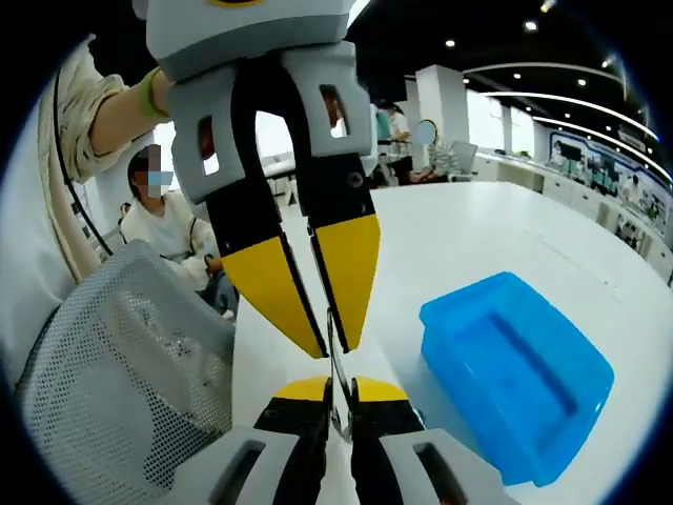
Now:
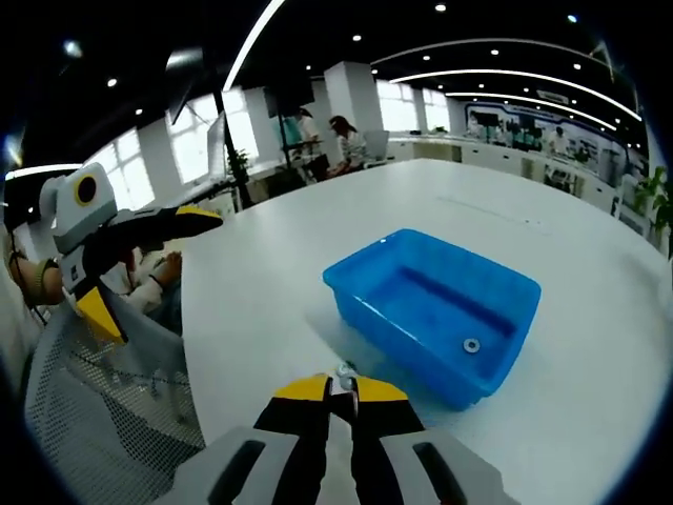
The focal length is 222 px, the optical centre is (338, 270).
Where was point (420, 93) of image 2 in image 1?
[508, 111]
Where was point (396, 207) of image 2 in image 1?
[488, 235]
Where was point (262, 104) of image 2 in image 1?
hidden
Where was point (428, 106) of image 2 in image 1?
[515, 127]
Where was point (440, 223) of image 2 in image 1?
[529, 265]
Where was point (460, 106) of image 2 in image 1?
[545, 133]
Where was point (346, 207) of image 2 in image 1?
[436, 222]
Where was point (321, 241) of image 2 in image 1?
[408, 255]
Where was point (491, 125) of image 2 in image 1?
[573, 159]
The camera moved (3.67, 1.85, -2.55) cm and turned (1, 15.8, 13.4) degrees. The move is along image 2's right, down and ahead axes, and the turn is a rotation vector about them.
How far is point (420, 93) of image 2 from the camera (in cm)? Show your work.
Match in image 1: (508, 111)
Lens distortion: too large to triangulate
Estimated depth ~ 412.8 cm
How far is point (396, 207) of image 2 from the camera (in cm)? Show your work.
Match in image 1: (488, 235)
Lens distortion: too large to triangulate
Estimated depth ~ 44.9 cm
